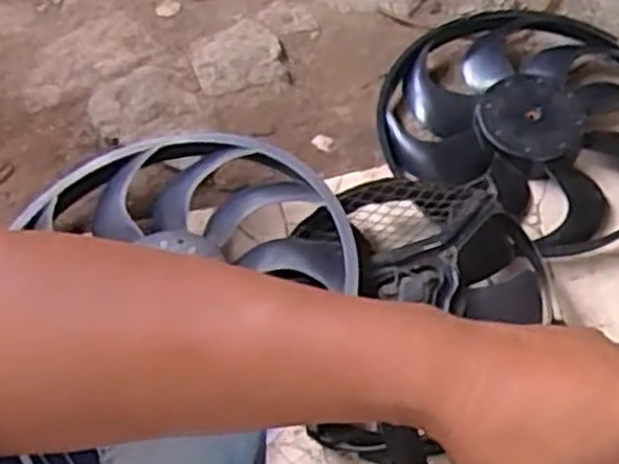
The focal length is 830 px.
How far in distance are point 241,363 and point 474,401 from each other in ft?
0.290

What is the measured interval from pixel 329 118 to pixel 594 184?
1.120 feet

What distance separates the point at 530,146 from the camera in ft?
3.181

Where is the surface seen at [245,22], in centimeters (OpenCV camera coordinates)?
(-8.1, -28.0, 114.6)

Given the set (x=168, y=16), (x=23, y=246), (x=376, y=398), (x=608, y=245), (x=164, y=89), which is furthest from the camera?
(x=168, y=16)

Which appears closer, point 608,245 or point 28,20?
point 608,245

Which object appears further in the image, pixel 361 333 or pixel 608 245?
pixel 608 245

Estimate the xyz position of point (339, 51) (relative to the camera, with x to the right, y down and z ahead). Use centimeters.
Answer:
(4.4, -24.5, 114.1)

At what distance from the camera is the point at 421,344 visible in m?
0.304

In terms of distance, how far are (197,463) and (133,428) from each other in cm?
5.1

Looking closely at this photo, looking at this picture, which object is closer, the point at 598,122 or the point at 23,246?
the point at 23,246

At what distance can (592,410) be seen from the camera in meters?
0.282

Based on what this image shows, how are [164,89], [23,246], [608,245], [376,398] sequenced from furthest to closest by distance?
[164,89] > [608,245] > [23,246] > [376,398]

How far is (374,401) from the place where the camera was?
0.305 m

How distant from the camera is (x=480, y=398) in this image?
29.0 cm

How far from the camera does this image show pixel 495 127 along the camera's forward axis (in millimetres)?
1002

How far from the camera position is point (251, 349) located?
1.033ft

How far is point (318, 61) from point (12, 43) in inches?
14.79

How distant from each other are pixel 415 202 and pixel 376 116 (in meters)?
0.189

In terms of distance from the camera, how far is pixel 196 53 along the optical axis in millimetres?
1093

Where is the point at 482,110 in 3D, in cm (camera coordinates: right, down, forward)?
(21.7, -15.3, 102.2)

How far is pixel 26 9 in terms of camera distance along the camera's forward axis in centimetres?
112.3

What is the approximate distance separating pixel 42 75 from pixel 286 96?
290 mm
